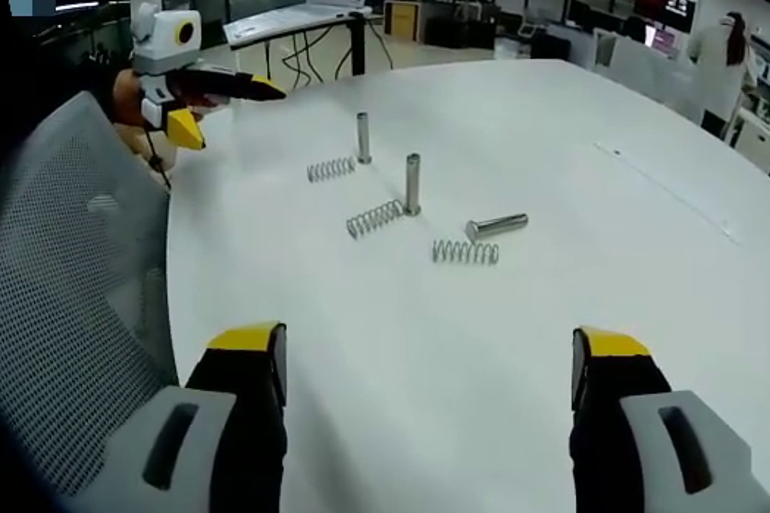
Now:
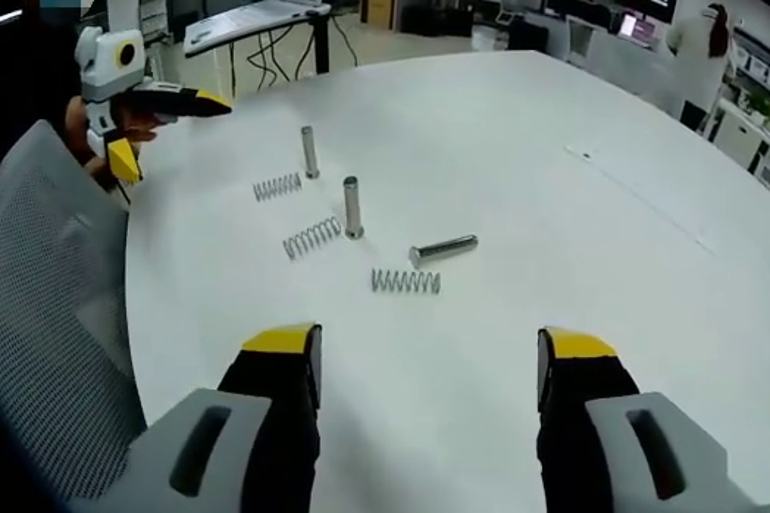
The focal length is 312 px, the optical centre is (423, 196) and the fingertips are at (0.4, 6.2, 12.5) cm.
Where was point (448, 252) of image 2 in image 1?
[502, 228]
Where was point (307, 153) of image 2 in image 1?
[361, 139]
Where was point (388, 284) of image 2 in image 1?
[449, 254]
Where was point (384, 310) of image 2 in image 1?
[442, 281]
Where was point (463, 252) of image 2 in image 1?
[515, 229]
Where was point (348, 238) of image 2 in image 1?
[406, 216]
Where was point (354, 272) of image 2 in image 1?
[415, 246]
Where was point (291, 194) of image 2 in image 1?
[344, 177]
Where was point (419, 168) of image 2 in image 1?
[466, 157]
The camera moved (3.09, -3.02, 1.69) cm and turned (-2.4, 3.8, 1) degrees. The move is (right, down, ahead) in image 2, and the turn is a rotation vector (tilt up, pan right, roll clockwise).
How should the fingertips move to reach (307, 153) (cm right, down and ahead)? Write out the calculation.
Same point in image 1: (361, 139)
Lens distortion: too large to triangulate
Depth ≈ 30.6 cm
Right of the camera ≈ -12.0 cm
Down from the camera ≈ -4.4 cm
From the fingertips = (right, down, depth) − fingertips = (-12.0, -4.4, 30.6) − (0.4, 6.2, 12.5) = (-12.4, -10.6, 18.1) cm
Would closing now pinch that exact spot? no
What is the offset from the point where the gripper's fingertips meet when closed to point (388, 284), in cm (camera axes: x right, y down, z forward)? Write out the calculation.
Same point in image 1: (449, 254)
Lens distortion: small
Corrected for the turn = (449, 254) rotated by (2.4, -3.8, -1) degrees = (429, 240)
Shift in y = 240 − 284 = -44 px
Pixels from centre = 240 − 196 = 44 px
Depth = (focal length × move down − pixels from centre × move ahead) / shift = (312 × (-3.02) − 44 × 1.69) / (-44) = (-942.24 − 74.36) / (-44) = -1016.6 / (-44) = 23.1 cm
Right of the camera ≈ -2.7 cm
Down from the camera ≈ 6.8 cm
From the fingertips = (right, down, depth) − fingertips = (-2.7, 6.8, 23.1) − (0.4, 6.2, 12.5) = (-3.1, 0.6, 10.6) cm
Would closing now pinch that exact spot? no
